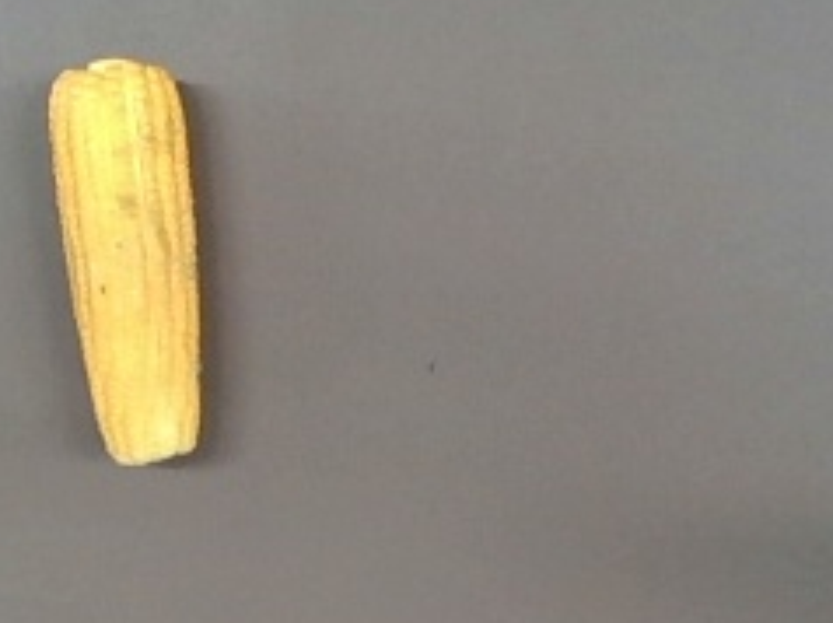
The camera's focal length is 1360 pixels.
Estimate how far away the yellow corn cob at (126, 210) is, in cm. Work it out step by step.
Real size ≈ 15.4 cm
Opposite edges: (109, 59), (156, 459)
Size in the image = √((156 − 109)² + (459 − 59)²) = 403 px
Distance from the camera = focal length × real size / size in the image = 1360 × 15.4 / 403 = 52.0 cm
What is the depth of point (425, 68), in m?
0.545
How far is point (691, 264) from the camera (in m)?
0.561
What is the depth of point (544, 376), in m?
0.570
